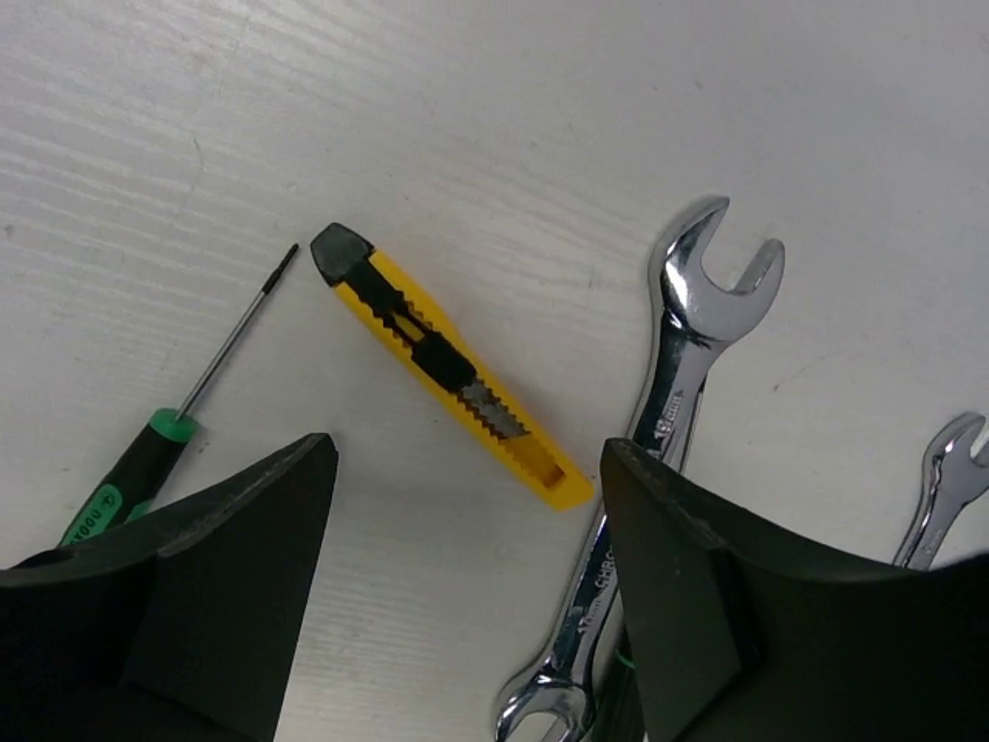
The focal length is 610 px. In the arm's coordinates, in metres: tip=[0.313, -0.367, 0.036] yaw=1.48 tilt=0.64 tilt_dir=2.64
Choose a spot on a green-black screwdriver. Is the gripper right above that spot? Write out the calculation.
Green-black screwdriver: at (146, 462)
Spot straight below the gripper: (454, 431)
Offset right in the picture ≈ -0.074 m
Offset up in the picture ≈ 0.002 m
Picture right, in the arm's axes = (cos(yaw), sin(yaw)) = (cos(1.48), sin(1.48)) = (0.091, 0.996)
Picture up, in the arm's axes = (-sin(yaw), cos(yaw)) = (-0.996, 0.091)
Move = offset right × picture right + offset up × picture up = -0.074 × (0.091, 0.996) + 0.002 × (-0.996, 0.091) = (-0.009, -0.074) m
New position = tip + move = (0.313, -0.367) + (-0.009, -0.074) = (0.304, -0.441) m
Length of the move = √((-0.009)² + (-0.074)²) = 0.075 m
Lined up (within 0.02 m)? 0.075 ≥ 0.02, so no
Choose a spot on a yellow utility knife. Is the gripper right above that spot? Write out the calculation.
Yellow utility knife: at (448, 364)
Spot straight below the gripper: (454, 431)
Offset right in the picture ≈ -0.003 m
Offset up in the picture ≈ 0.021 m
Picture right, in the arm's axes = (cos(yaw), sin(yaw)) = (cos(1.48), sin(1.48)) = (0.091, 0.996)
Picture up, in the arm's axes = (-sin(yaw), cos(yaw)) = (-0.996, 0.091)
Move = offset right × picture right + offset up × picture up = -0.003 × (0.091, 0.996) + 0.021 × (-0.996, 0.091) = (-0.021, -0.001) m
New position = tip + move = (0.313, -0.367) + (-0.021, -0.001) = (0.292, -0.368) m
Length of the move = √((-0.021)² + (-0.001)²) = 0.021 m
Lined up (within 0.02 m)? 0.021 ≥ 0.02, so no
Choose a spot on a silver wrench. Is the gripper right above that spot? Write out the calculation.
Silver wrench: at (668, 410)
Spot straight below the gripper: (454, 431)
Offset right in the picture ≈ 0.061 m
Offset up in the picture ≈ 0.003 m
Picture right, in the arm's axes = (cos(yaw), sin(yaw)) = (cos(1.48), sin(1.48)) = (0.091, 0.996)
Picture up, in the arm's axes = (-sin(yaw), cos(yaw)) = (-0.996, 0.091)
Move = offset right × picture right + offset up × picture up = 0.061 × (0.091, 0.996) + 0.003 × (-0.996, 0.091) = (0.003, 0.061) m
New position = tip + move = (0.313, -0.367) + (0.003, 0.061) = (0.316, -0.306) m
Length of the move = √(0.003² + 0.061²) = 0.061 m
Lined up (within 0.02 m)? 0.061 ≥ 0.02, so no
